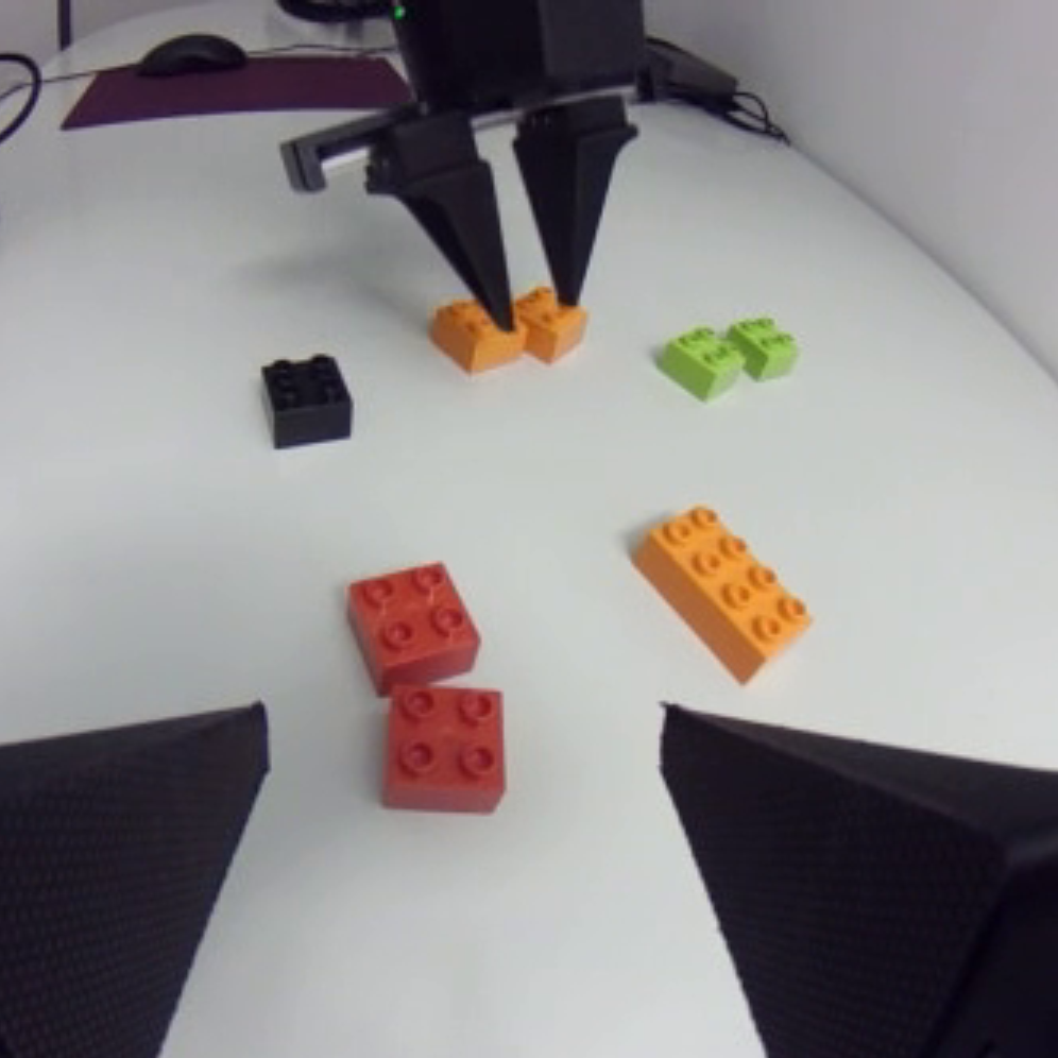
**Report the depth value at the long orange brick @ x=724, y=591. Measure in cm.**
24.3 centimeters

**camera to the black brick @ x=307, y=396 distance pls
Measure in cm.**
27.2 centimeters

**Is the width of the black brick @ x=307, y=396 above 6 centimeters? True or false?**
False

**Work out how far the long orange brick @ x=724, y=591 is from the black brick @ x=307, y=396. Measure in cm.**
17.1 centimeters

